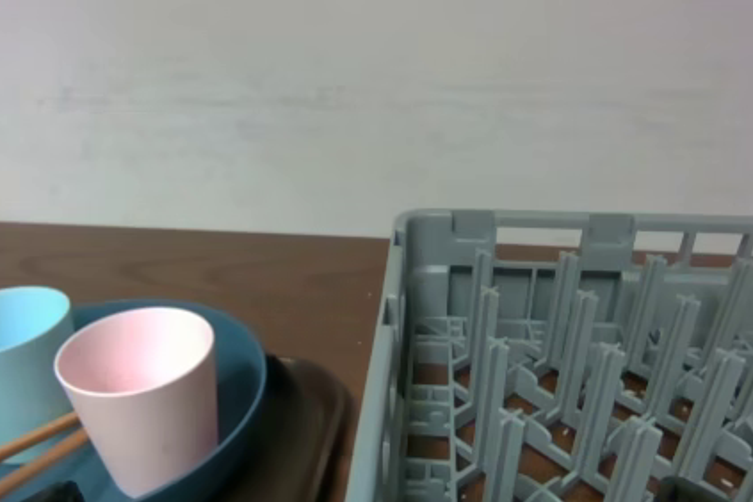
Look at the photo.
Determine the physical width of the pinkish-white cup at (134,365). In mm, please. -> 66
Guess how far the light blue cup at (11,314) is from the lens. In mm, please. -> 333
